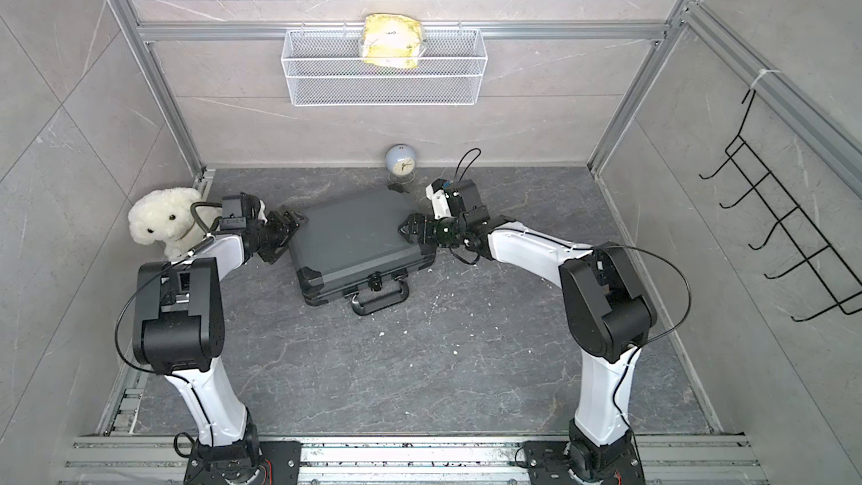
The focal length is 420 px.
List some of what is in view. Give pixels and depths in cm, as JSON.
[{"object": "yellow packet in basket", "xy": [390, 41], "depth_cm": 87.7}, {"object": "black wire hook rack", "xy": [745, 188], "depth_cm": 75.5}, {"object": "aluminium mounting rail", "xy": [97, 464], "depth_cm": 76.5}, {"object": "white wire mesh basket", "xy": [315, 70], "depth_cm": 90.6}]
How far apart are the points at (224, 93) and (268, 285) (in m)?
0.506
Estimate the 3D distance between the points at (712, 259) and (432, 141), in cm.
69.4
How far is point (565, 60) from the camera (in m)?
1.013
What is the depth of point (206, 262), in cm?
53.6
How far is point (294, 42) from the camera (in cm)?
93.5
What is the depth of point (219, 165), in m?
1.263
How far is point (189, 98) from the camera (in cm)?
109.5
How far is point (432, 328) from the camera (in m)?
0.919
